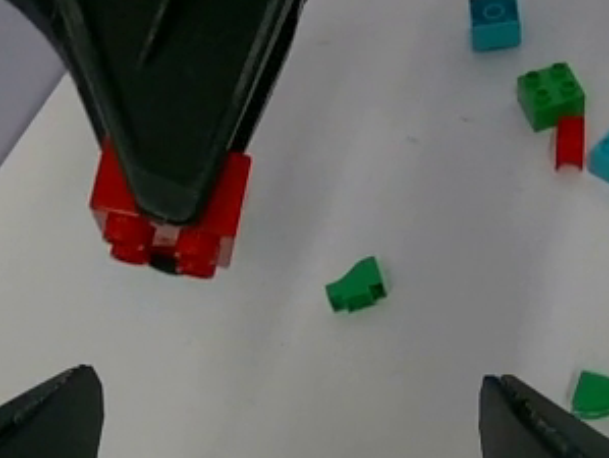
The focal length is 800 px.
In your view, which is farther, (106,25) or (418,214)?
(418,214)

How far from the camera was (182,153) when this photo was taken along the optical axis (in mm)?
169

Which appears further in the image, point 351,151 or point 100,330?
point 351,151

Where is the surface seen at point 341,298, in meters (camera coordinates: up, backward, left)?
(-0.039, -0.439, -0.020)

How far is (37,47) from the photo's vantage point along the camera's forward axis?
0.62 m

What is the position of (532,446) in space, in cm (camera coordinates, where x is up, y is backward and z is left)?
(-3.2, -11.5, -3.4)

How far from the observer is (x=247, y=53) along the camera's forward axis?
0.574 ft

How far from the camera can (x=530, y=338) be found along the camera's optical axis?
16.10 inches

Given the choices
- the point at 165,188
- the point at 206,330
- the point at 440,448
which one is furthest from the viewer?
the point at 206,330

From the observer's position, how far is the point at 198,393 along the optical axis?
0.44m

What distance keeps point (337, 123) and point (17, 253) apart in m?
0.23

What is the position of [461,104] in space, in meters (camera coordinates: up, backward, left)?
(0.079, -0.518, -0.101)

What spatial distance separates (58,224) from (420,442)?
0.29m

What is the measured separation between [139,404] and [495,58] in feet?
1.04

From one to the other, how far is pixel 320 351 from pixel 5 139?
314mm

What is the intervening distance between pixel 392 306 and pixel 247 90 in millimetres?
284

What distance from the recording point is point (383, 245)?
0.47 m

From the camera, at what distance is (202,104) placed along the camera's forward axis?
171mm

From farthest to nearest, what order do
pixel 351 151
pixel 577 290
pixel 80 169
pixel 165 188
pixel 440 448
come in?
pixel 80 169, pixel 351 151, pixel 577 290, pixel 440 448, pixel 165 188

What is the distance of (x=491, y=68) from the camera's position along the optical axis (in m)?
0.53

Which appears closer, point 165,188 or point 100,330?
point 165,188

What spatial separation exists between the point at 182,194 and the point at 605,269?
318 millimetres

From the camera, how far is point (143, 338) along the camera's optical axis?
1.545 ft
